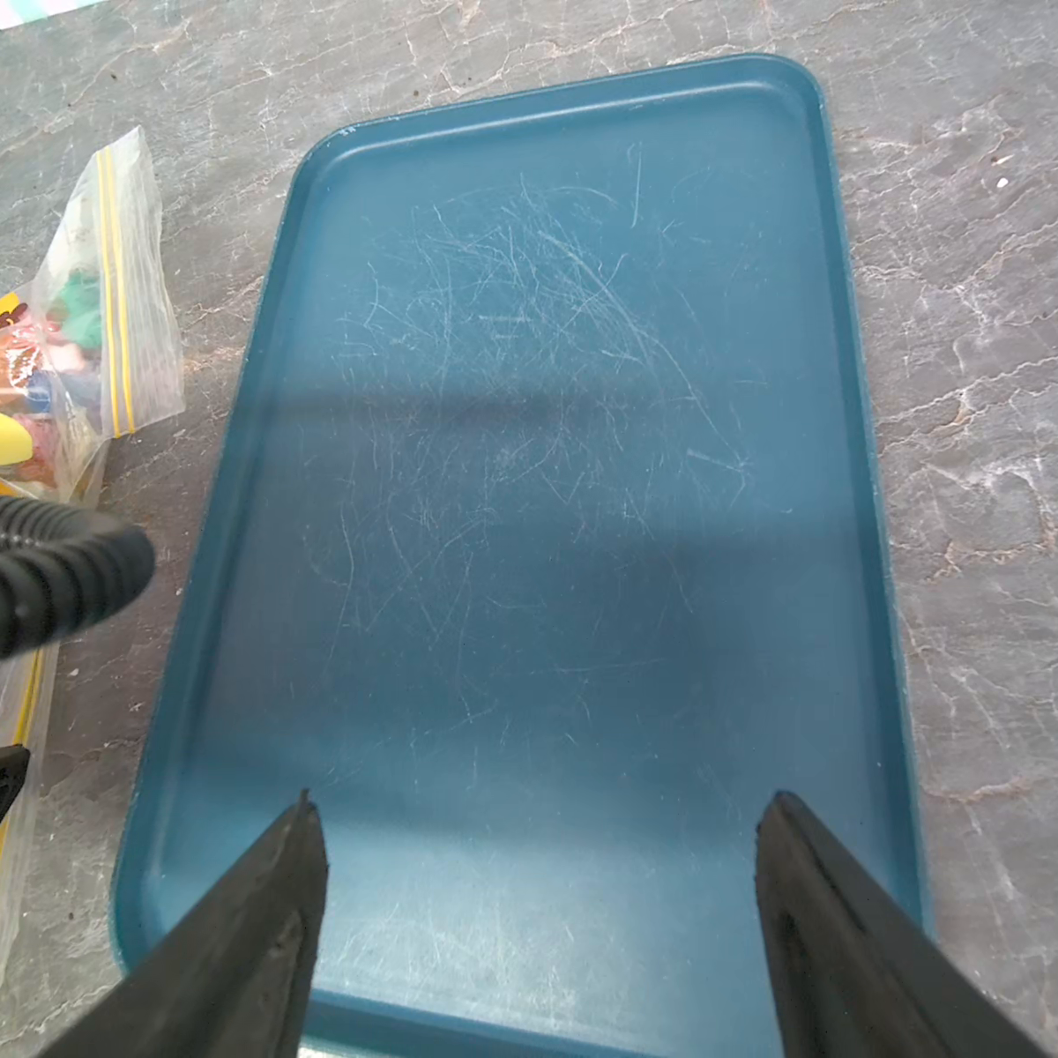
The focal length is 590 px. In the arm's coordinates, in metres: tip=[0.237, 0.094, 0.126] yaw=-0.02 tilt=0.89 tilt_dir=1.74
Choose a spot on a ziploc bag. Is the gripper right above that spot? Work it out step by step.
Ziploc bag: at (55, 372)
Where the gripper would land: (613, 818)
Error right in the picture ~ -0.226 m
Error up in the picture ~ 0.159 m
Picture right, in the arm's axes = (cos(yaw), sin(yaw)) = (cos(-0.02), sin(-0.02)) = (1.000, -0.020)
Picture up, in the arm's axes = (-sin(yaw), cos(yaw)) = (0.020, 1.000)
Move = error right * picture right + error up * picture up = -0.226 * (1.000, -0.020) + 0.159 * (0.020, 1.000) = (-0.223, 0.164) m
Goal = tip + move = (0.237, 0.094) + (-0.223, 0.164) = (0.014, 0.258) m
Distance to move = sqrt((-0.223)**2 + 0.164**2) = 0.277 m
Lined up (within 0.02 m)? 0.277 >= 0.02, so no
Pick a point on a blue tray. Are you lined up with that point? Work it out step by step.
Blue tray: at (538, 611)
Where the gripper would land: (613, 818)
Error right in the picture ~ -0.025 m
Error up in the picture ~ 0.068 m
Picture right, in the arm's axes = (cos(yaw), sin(yaw)) = (cos(-0.02), sin(-0.02)) = (1.000, -0.020)
Picture up, in the arm's axes = (-sin(yaw), cos(yaw)) = (0.020, 1.000)
Move = error right * picture right + error up * picture up = -0.025 * (1.000, -0.020) + 0.068 * (0.020, 1.000) = (-0.024, 0.069) m
Goal = tip + move = (0.237, 0.094) + (-0.024, 0.069) = (0.213, 0.163) m
Distance to move = sqrt((-0.024)**2 + 0.069**2) = 0.073 m
Lined up (within 0.02 m)? 0.073 >= 0.02, so no
